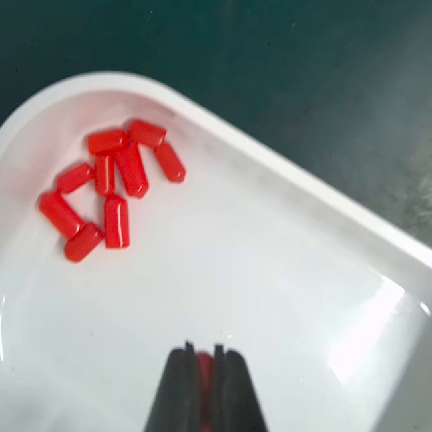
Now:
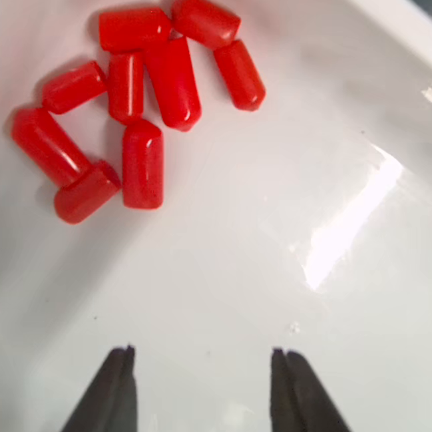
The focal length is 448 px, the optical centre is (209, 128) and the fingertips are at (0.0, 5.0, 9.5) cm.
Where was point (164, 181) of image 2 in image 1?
[129, 230]
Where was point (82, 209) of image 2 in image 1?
[81, 252]
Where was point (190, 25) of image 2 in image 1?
[139, 137]
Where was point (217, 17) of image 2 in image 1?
[154, 131]
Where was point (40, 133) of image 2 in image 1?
[56, 206]
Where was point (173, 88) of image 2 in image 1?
[131, 173]
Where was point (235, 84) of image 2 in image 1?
[167, 168]
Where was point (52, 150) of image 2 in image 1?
[63, 216]
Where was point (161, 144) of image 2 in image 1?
[126, 207]
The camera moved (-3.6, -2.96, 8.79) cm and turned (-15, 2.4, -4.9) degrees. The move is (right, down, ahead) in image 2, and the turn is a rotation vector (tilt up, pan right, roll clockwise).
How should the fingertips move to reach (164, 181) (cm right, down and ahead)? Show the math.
Match in image 1: (129, 230)
Lens distortion: small, but non-square pixels can throw off triangulation
Depth by eye ≈ 13.3 cm
Right of the camera ≈ -1.4 cm
Down from the camera ≈ 1.4 cm
Offset = (right, down, depth) - fingertips = (-1.4, 1.4, 13.3) - (0.0, 5.0, 9.5) = (-1.4, -3.6, 3.8) cm
Would the fingertips close on that exact spot? no
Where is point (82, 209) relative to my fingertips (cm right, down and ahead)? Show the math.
Match in image 1: (81, 252)
Lens distortion: small, but non-square pixels can throw off triangulation
Depth by eye ≈ 13.0 cm
Right of the camera ≈ -3.7 cm
Down from the camera ≈ 2.2 cm
Offset = (right, down, depth) - fingertips = (-3.7, 2.2, 13.0) - (0.0, 5.0, 9.5) = (-3.7, -2.8, 3.5) cm
Would the fingertips close on that exact spot? no
